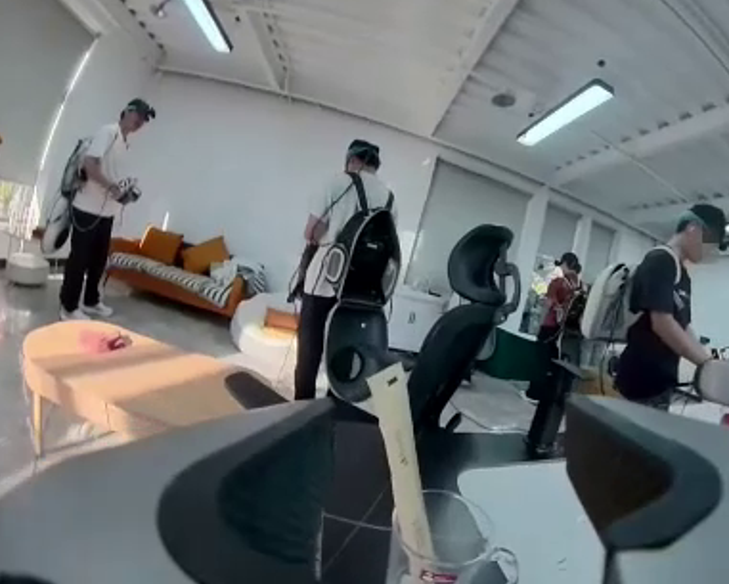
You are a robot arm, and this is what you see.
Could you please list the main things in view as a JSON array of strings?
["people wearing caps and backpacks", "orange sofa", "cushions", "striped cloth", "wooden table", "black office chair", "clear cup", "long pale packet", "ceiling lights", "gripper jaws"]
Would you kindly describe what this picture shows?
A wide-angle view from a gripper shows a clear cup holding a long pale packet in the foreground, with several people wearing backpacks standing in a bright white room with a sofa, a wooden table and an office chair.
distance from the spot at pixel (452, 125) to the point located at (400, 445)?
Approx. 3.67 m.
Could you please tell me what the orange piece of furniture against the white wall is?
A sofa
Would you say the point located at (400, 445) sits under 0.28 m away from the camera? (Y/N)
Y.
